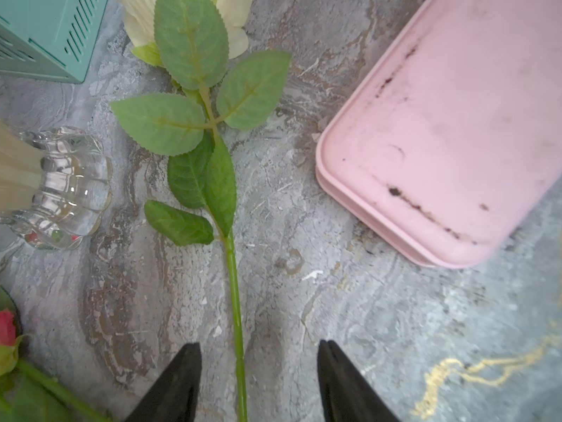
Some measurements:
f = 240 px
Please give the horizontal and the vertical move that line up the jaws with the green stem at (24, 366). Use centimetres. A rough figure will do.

left: 16, then down: 7

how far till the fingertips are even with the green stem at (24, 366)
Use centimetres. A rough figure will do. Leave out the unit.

4

